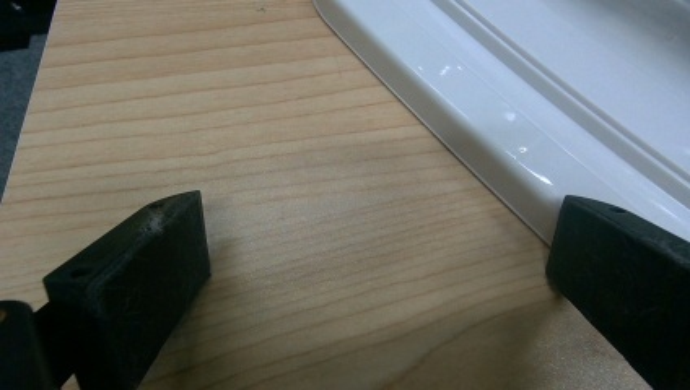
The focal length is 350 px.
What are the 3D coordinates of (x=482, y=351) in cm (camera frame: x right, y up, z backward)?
(3.5, -4.0, -8.9)

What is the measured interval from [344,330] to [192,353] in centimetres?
3.8

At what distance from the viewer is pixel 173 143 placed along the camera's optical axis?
114 mm

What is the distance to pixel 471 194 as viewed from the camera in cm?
10.7

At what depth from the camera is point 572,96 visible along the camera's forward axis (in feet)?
0.364

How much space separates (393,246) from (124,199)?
82 millimetres

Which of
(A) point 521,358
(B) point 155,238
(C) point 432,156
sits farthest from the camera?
(C) point 432,156

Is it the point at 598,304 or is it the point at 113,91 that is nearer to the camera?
the point at 598,304

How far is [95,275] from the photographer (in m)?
0.056

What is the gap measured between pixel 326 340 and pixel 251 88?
87 millimetres

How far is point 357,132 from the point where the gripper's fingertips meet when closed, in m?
0.028

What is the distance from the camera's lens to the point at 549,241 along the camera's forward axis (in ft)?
0.328

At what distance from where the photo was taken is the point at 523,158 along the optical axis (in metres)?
0.094

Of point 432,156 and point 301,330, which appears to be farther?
point 432,156

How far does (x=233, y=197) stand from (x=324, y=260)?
3.4cm

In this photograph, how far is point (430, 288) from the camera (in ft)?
0.312

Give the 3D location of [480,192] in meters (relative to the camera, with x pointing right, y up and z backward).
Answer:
(0.042, 0.001, -0.107)

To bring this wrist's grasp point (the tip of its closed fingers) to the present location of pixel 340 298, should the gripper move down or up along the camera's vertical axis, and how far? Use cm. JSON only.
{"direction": "down", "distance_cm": 2.1}

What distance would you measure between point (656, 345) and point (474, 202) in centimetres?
5.3

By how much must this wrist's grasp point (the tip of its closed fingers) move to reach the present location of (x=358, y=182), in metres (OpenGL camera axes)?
(-0.006, 0.010, 0.004)

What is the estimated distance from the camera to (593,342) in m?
0.089

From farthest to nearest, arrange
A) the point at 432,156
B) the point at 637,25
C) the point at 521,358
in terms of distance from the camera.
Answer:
the point at 637,25 > the point at 432,156 > the point at 521,358

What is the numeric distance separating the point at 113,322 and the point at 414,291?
0.224 feet

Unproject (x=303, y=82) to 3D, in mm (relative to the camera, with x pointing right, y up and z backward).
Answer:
(-14, 40, -125)

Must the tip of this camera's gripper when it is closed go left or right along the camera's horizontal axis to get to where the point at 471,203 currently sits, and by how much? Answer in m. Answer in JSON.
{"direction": "right", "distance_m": 0.028}

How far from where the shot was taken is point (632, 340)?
0.066 metres

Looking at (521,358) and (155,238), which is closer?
(155,238)
